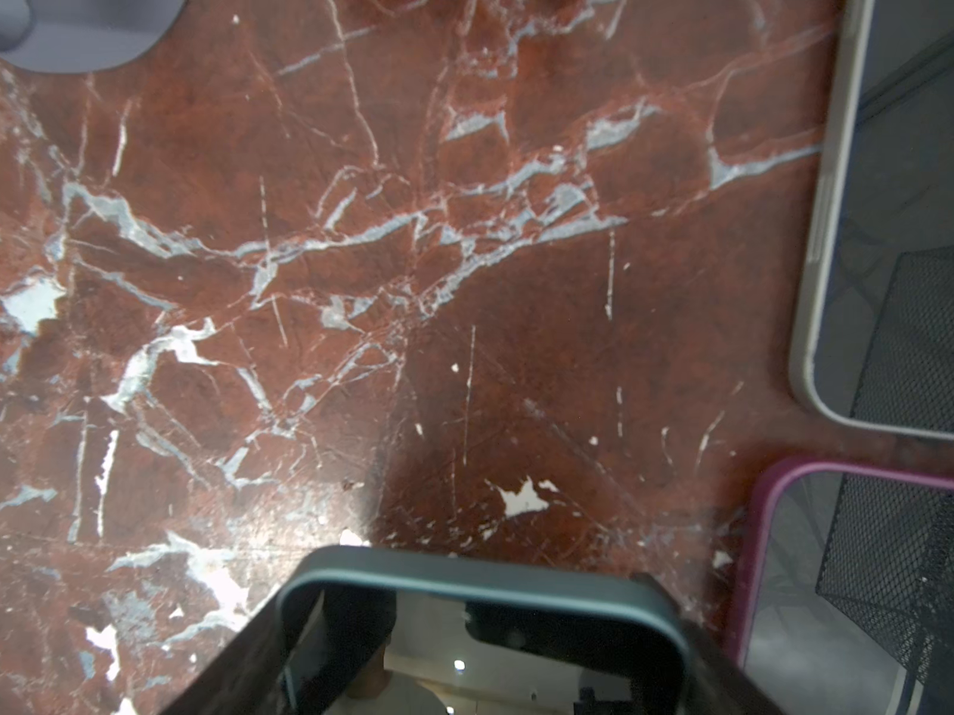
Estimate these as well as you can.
**right shift needed to reach the pink-cased phone at (900, 588)? Reply YES or NO.**
YES

**right shift needed to reach the pale-cased phone at (929, 216)? Reply YES or NO.**
YES

**Up-down offset from the TCP line to the pale-cased phone at (929, 216), per the wrist camera? A rough figure will do.**
Approximately 7 centimeters up.

**By how much should the gripper move forward to bring its tips level with the pale-cased phone at (929, 216)? A rough figure will do.**
Estimated 3 centimeters.

